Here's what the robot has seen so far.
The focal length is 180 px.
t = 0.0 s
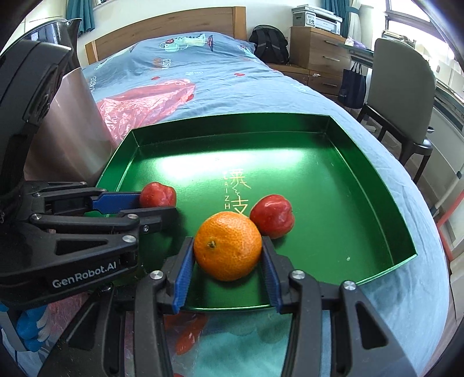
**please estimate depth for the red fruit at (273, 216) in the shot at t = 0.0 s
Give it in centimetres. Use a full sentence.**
Relative to the camera, the red fruit at (273, 216) in the shot at t = 0.0 s sits at a depth of 12.3 cm.

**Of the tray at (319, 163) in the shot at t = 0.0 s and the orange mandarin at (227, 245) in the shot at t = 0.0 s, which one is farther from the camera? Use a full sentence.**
Comparing the tray at (319, 163) in the shot at t = 0.0 s and the orange mandarin at (227, 245) in the shot at t = 0.0 s, the more distant object is the tray.

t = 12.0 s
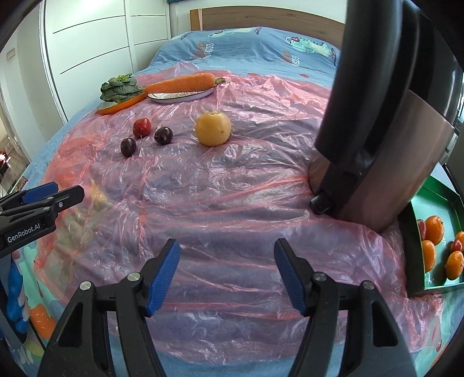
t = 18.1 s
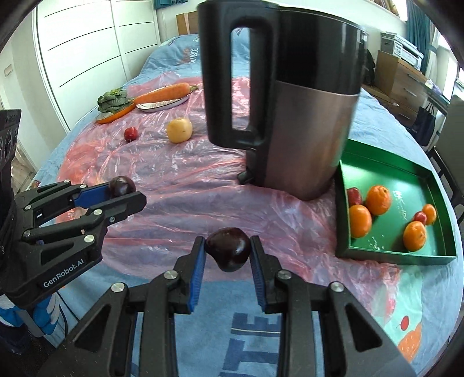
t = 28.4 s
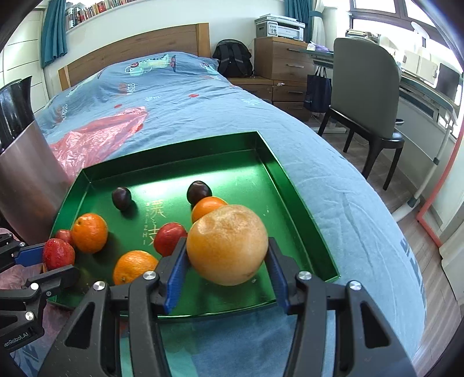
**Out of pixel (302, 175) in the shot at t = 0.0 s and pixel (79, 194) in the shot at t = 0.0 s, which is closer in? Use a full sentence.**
Of pixel (79, 194) in the shot at t = 0.0 s and pixel (302, 175) in the shot at t = 0.0 s, the one nearer the lens is pixel (79, 194) in the shot at t = 0.0 s.

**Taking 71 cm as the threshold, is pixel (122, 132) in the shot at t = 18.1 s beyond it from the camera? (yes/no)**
no

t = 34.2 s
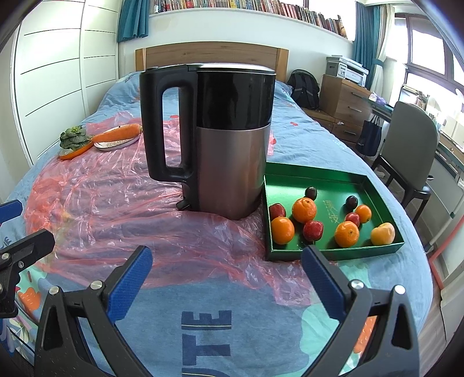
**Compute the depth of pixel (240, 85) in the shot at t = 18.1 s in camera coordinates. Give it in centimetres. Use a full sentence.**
In camera coordinates, pixel (240, 85) in the shot at t = 18.1 s has a depth of 48.1 cm.

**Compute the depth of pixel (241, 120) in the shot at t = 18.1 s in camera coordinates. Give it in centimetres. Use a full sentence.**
From the lens, pixel (241, 120) in the shot at t = 18.1 s is about 32.8 cm away.

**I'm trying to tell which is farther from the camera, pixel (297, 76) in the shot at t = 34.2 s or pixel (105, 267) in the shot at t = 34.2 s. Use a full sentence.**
Comparing how far pixel (297, 76) in the shot at t = 34.2 s and pixel (105, 267) in the shot at t = 34.2 s are from the camera, the farther is pixel (297, 76) in the shot at t = 34.2 s.

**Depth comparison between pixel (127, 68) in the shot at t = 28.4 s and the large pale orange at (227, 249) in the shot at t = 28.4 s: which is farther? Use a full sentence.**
Checking pixel (127, 68) in the shot at t = 28.4 s against the large pale orange at (227, 249) in the shot at t = 28.4 s, the farther from the camera turns out to be pixel (127, 68) in the shot at t = 28.4 s.

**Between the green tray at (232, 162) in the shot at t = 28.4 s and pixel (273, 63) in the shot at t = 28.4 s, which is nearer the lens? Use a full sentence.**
Between pixel (273, 63) in the shot at t = 28.4 s and the green tray at (232, 162) in the shot at t = 28.4 s, the one more in the foreground is the green tray at (232, 162) in the shot at t = 28.4 s.

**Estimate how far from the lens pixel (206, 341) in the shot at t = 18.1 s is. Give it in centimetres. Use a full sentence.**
The z-distance from the camera to pixel (206, 341) in the shot at t = 18.1 s is 13.4 cm.

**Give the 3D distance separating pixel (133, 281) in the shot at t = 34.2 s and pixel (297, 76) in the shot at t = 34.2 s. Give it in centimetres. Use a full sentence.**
The vector from pixel (133, 281) in the shot at t = 34.2 s to pixel (297, 76) in the shot at t = 34.2 s has a length of 193.8 cm.

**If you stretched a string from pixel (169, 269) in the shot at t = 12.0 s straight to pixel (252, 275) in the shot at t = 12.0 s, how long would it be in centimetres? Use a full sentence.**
Measured point to point, pixel (169, 269) in the shot at t = 12.0 s and pixel (252, 275) in the shot at t = 12.0 s are 7.1 cm apart.

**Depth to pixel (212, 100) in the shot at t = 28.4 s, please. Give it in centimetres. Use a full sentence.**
Pixel (212, 100) in the shot at t = 28.4 s appears at a camera distance of 50.9 cm.

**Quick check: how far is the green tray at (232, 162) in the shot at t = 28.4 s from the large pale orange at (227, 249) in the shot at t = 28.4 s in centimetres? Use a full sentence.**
distance from the green tray at (232, 162) in the shot at t = 28.4 s to the large pale orange at (227, 249) in the shot at t = 28.4 s is roughly 17.8 cm

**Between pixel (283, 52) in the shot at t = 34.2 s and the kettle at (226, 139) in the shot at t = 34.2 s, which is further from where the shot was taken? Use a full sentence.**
Seen from the camera, of the kettle at (226, 139) in the shot at t = 34.2 s and pixel (283, 52) in the shot at t = 34.2 s the further one is pixel (283, 52) in the shot at t = 34.2 s.

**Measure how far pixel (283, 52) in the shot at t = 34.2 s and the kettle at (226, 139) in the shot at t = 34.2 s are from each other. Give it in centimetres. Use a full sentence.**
From pixel (283, 52) in the shot at t = 34.2 s to the kettle at (226, 139) in the shot at t = 34.2 s it is 177.1 cm.

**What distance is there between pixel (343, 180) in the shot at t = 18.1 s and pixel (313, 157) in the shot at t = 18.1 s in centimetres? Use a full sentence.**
The straight-line distance between pixel (343, 180) in the shot at t = 18.1 s and pixel (313, 157) in the shot at t = 18.1 s is 7.1 cm.

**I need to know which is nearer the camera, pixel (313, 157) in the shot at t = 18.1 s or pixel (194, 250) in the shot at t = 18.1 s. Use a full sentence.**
Between pixel (313, 157) in the shot at t = 18.1 s and pixel (194, 250) in the shot at t = 18.1 s, the one that comes first in depth is pixel (194, 250) in the shot at t = 18.1 s.

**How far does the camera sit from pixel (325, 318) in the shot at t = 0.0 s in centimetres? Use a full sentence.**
The distance between the lens and pixel (325, 318) in the shot at t = 0.0 s is 9.0 cm.

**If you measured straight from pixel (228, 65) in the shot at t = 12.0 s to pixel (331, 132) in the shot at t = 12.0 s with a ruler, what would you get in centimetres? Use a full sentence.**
distance from pixel (228, 65) in the shot at t = 12.0 s to pixel (331, 132) in the shot at t = 12.0 s is roughly 74.5 cm

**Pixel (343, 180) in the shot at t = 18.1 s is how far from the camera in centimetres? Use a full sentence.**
The z-distance from the camera to pixel (343, 180) in the shot at t = 18.1 s is 20.7 cm.

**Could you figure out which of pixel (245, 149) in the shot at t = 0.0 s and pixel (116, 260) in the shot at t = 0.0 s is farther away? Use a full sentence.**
From the camera's viewpoint, the farther of pixel (245, 149) in the shot at t = 0.0 s and pixel (116, 260) in the shot at t = 0.0 s is pixel (245, 149) in the shot at t = 0.0 s.

